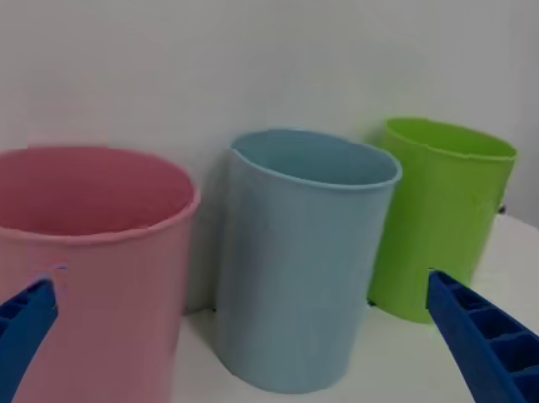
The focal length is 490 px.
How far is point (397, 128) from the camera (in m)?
0.659
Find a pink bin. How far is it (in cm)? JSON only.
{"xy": [72, 337], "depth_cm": 29.8}
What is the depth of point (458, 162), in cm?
54.0
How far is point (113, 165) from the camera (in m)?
0.417
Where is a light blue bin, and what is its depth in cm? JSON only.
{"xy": [300, 262], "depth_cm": 42.9}
